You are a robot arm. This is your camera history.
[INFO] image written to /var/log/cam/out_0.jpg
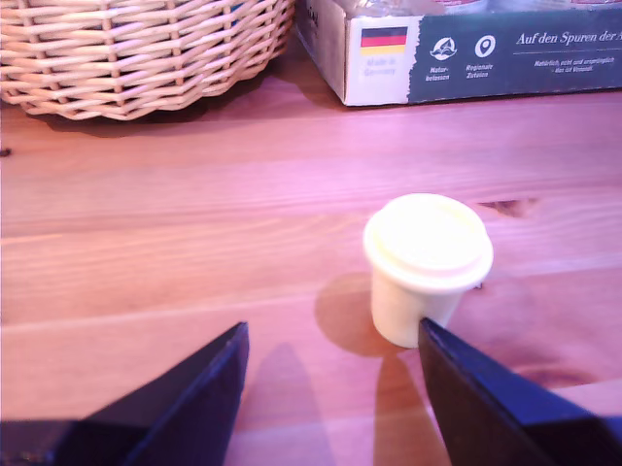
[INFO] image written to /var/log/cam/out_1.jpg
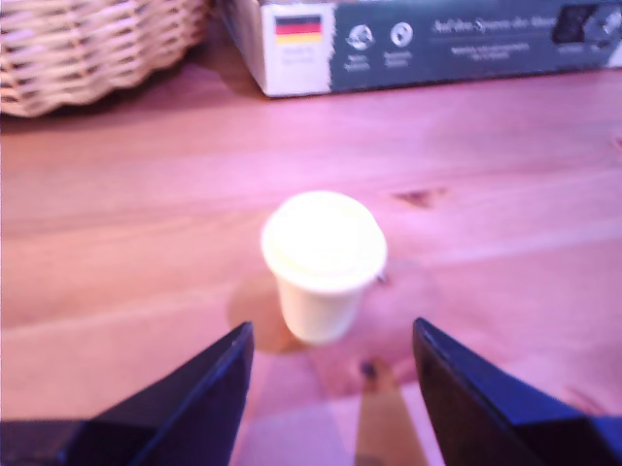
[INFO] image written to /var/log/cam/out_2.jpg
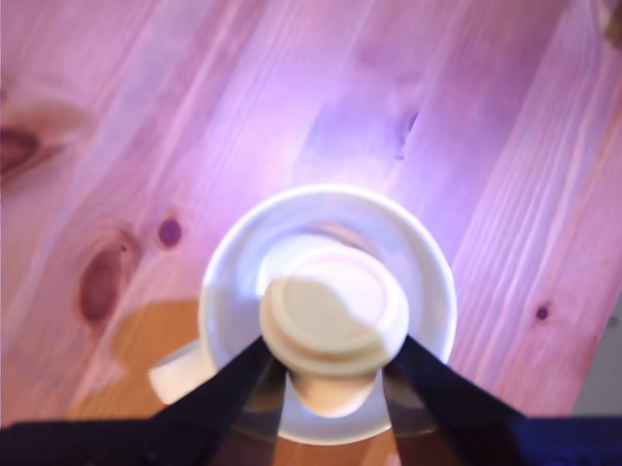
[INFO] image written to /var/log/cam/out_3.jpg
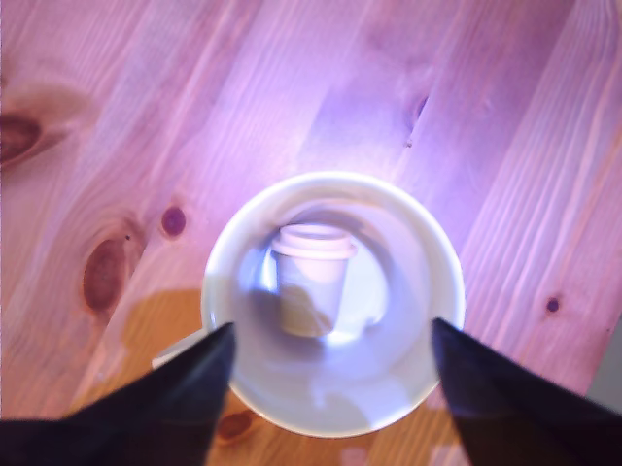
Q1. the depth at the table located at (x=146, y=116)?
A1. 21.8 cm

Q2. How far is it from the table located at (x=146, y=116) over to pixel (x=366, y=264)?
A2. 13.0 cm

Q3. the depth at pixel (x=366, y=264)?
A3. 21.2 cm

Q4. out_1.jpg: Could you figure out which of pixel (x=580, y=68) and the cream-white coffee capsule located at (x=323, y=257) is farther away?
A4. Pixel (x=580, y=68)

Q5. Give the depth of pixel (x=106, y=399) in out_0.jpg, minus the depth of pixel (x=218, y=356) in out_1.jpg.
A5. 2.8 cm

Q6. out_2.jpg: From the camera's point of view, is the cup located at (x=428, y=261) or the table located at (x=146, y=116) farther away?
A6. The table

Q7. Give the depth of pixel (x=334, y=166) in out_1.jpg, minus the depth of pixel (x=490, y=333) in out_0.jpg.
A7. 7.7 cm

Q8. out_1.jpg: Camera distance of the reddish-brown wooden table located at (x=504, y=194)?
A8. 22.1 cm

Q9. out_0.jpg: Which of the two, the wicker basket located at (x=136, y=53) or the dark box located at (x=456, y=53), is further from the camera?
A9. The dark box

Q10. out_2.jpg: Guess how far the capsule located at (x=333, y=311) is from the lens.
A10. 9.9 cm

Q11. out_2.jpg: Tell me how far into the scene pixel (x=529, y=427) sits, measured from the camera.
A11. 5.5 cm

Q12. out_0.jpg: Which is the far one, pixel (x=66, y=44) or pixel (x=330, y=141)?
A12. Pixel (x=330, y=141)

